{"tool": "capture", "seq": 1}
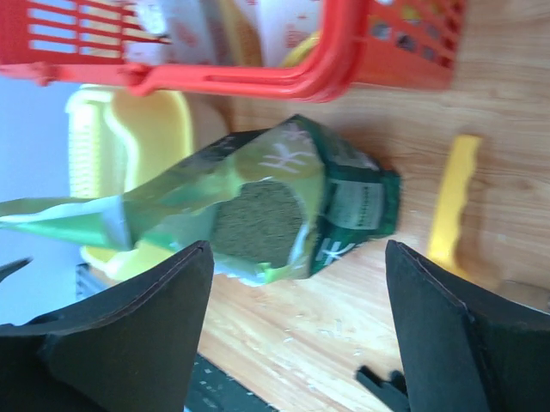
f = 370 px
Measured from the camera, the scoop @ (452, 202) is 310 millimeters away.
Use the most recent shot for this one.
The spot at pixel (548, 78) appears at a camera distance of 277 millimeters.
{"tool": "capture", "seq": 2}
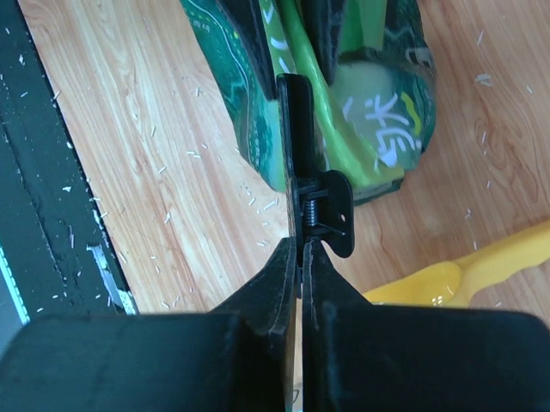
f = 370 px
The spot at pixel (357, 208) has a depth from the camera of 323 millimeters.
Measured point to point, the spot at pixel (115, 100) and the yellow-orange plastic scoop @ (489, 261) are 363 millimeters apart.
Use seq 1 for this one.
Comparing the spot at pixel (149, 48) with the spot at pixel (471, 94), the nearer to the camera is the spot at pixel (471, 94).
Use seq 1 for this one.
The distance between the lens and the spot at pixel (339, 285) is 433 millimeters.
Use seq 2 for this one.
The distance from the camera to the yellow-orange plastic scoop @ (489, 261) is 270 millimeters.
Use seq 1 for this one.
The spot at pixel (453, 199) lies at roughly 310 millimeters from the camera.
